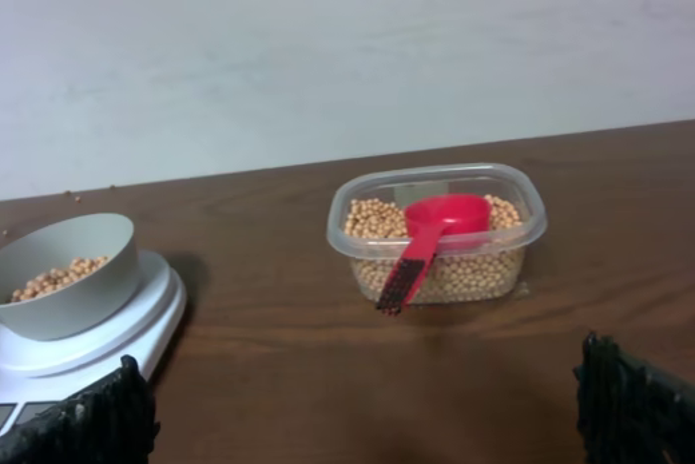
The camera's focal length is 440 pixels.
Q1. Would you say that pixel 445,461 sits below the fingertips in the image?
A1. yes

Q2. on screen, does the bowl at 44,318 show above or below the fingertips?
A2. above

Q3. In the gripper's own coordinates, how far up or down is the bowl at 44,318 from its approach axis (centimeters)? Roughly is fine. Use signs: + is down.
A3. 10

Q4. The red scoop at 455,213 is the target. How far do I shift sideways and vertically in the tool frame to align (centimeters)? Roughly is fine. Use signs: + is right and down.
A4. (8, 5)

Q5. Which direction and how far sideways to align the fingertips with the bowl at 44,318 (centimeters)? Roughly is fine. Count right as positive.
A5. -21

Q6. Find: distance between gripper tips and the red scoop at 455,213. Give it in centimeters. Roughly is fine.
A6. 26

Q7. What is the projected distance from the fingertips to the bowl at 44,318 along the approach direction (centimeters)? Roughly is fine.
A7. 17

